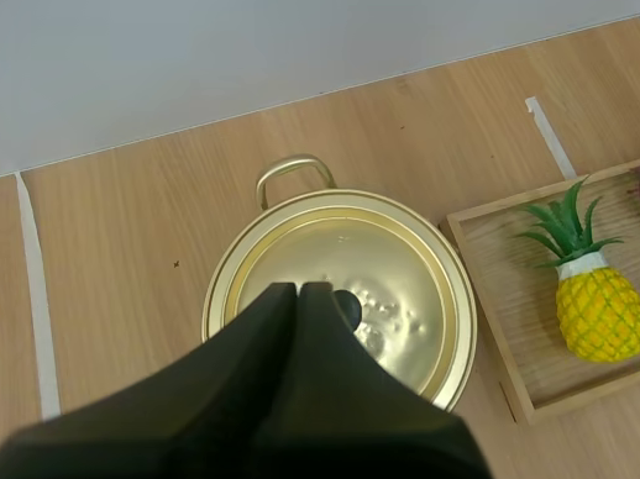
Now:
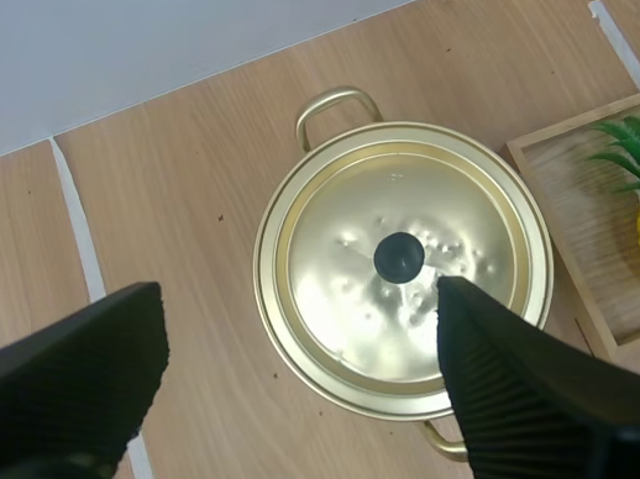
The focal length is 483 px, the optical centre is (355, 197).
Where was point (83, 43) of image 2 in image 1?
[66, 92]
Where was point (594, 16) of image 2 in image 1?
[530, 111]
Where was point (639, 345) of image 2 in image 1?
[553, 409]
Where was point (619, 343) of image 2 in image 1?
[536, 407]
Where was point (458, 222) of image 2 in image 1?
[397, 285]
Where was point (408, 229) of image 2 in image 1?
[350, 287]
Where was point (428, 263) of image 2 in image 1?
[365, 320]
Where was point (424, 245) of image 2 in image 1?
[363, 303]
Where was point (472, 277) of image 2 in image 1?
[405, 335]
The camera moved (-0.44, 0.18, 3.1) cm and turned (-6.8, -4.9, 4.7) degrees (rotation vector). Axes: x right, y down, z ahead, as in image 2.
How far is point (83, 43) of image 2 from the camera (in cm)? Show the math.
Same point in image 1: (66, 92)
Lens distortion: small
Without the rotation = (66, 92) rotated by (6.8, 4.9, -4.7) degrees = (102, 59)
Disparity in x = 102 - 83 = 19 px
Pixels from centre = 102 - 355 = -253 px
Depth = (focal length * move right - pixels from centre * move ahead) / disparity = (483 * (-0.44) - (-253) * 3.1) / 19 = (-212.52 - (-784.3)) / 19 = 571.78 / 19 = 30.1 cm
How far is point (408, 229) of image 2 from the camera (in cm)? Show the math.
Same point in image 1: (350, 287)
Lens distortion: small
Without the rotation = (350, 287) rotated by (6.8, 4.9, -4.7) degrees = (396, 227)
Disparity in x = 396 - 408 = -12 px
Pixels from centre = 396 - 355 = 41 px
Depth = (focal length * move right - pixels from centre * move ahead) / disparity = (483 * (-0.44) - 41 * 3.1) / (-12) = (-212.52 - 127.1) / (-12) = -339.62 / (-12) = 28.3 cm
